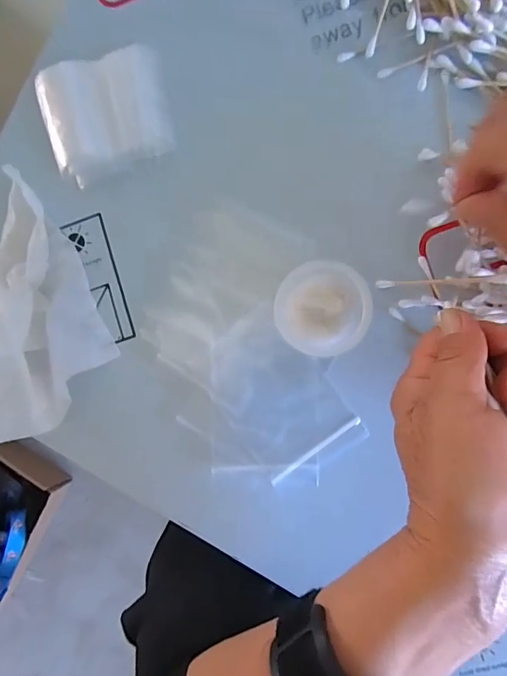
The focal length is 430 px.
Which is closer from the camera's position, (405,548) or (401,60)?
(405,548)

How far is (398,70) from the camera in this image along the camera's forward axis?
10.78 inches

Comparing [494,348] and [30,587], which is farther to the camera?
[30,587]

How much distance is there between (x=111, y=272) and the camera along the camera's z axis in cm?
29.5

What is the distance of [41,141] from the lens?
294mm

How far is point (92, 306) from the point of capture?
0.964ft

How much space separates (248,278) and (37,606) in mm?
825

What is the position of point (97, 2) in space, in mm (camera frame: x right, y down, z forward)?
(-111, -238, 304)

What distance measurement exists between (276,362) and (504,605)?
16.4 centimetres

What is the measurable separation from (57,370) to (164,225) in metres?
0.12

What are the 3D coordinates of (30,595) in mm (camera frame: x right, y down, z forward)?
(-405, 467, 777)

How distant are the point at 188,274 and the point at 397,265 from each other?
13.5cm

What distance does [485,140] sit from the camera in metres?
0.19

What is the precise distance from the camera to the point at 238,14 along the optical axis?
29.0 cm

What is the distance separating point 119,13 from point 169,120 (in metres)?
0.09

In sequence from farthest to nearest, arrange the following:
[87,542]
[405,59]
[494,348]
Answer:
1. [87,542]
2. [405,59]
3. [494,348]

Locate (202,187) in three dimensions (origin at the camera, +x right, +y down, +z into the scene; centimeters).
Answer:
(-3.4, -10.0, 28.5)

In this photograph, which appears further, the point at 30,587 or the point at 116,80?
the point at 30,587

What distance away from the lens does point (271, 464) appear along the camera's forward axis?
0.897 feet

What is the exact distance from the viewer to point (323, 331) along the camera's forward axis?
0.842ft

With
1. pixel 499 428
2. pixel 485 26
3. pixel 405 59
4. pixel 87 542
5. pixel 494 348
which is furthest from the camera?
pixel 87 542

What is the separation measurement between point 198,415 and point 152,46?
0.823 feet

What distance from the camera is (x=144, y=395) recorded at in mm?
285
